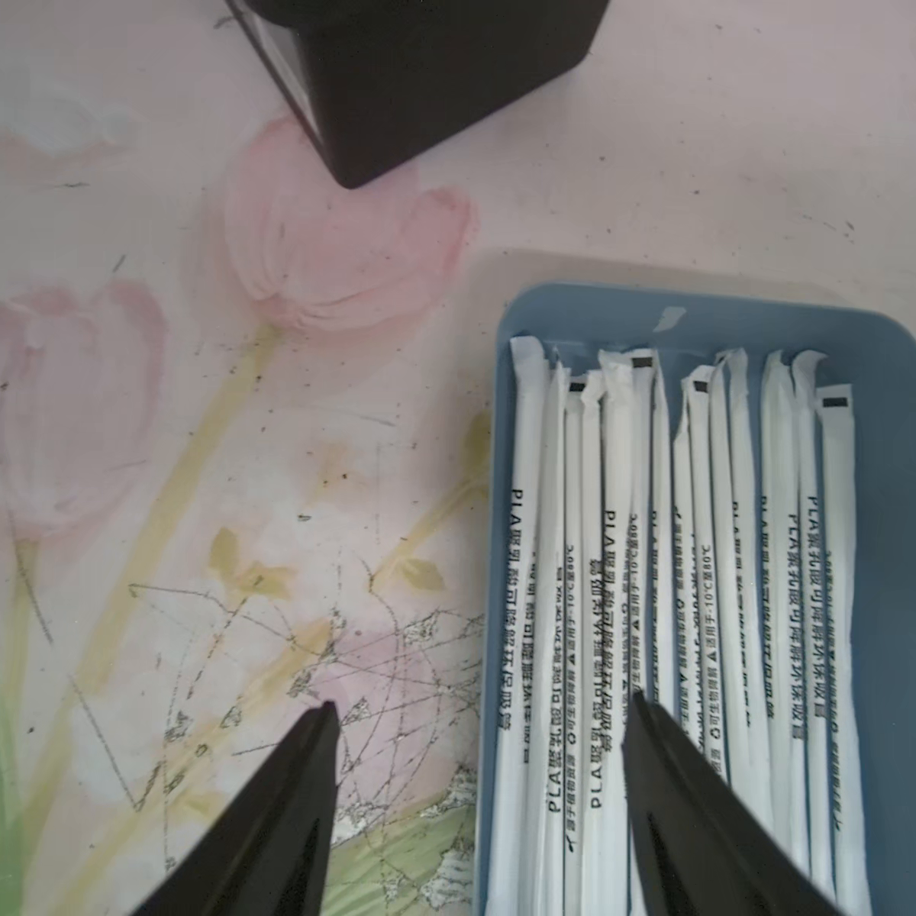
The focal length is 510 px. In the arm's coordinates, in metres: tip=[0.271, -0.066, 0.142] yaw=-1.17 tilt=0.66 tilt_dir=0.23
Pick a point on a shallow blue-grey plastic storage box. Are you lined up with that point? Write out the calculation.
Shallow blue-grey plastic storage box: at (578, 316)
Spot straight below the gripper: (448, 633)
Gap right in the picture ≈ 0.053 m
Gap up in the picture ≈ 0.124 m
Picture right, in the arm's axes = (cos(yaw), sin(yaw)) = (cos(-1.17), sin(-1.17)) = (0.390, -0.921)
Picture up, in the arm's axes = (-sin(yaw), cos(yaw)) = (0.921, 0.390)
Move = gap right × picture right + gap up × picture up = 0.053 × (0.390, -0.921) + 0.124 × (0.921, 0.390) = (0.135, 0.000) m
Target = tip + move = (0.271, -0.066) + (0.135, 0.000) = (0.406, -0.066) m
Distance to move = √(0.135² + 0.000²) = 0.135 m
Lined up (within 0.02 m)? 0.135 ≥ 0.02, so no
